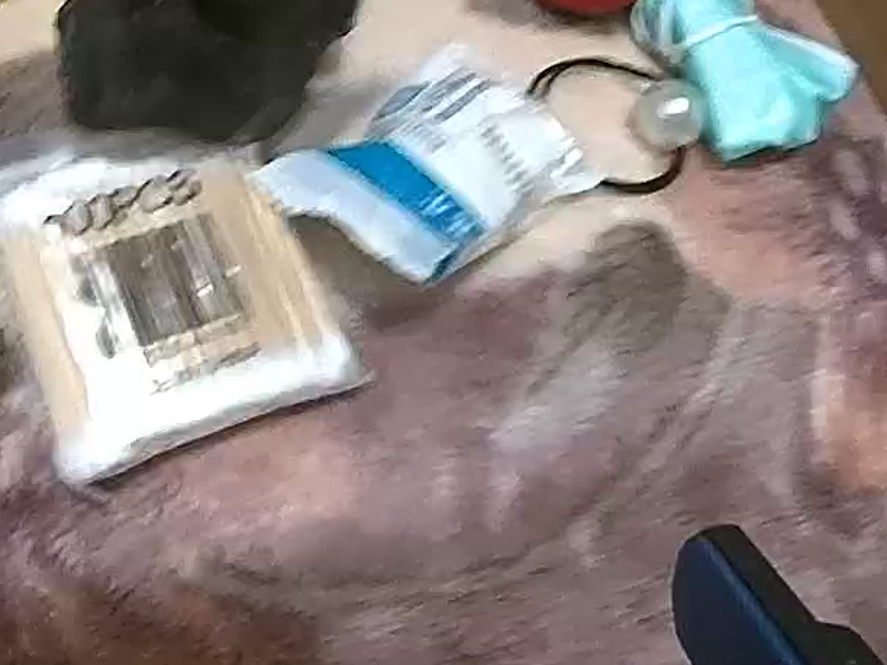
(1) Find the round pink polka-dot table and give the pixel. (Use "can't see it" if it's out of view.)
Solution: can't see it
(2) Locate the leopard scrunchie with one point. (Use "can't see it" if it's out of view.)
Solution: can't see it
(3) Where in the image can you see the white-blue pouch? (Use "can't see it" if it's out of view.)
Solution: 434,174
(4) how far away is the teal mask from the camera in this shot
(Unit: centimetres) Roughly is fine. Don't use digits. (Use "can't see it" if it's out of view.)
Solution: Twenty-seven centimetres.
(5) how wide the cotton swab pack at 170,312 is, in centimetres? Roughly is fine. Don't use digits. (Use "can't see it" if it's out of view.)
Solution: Seven centimetres.
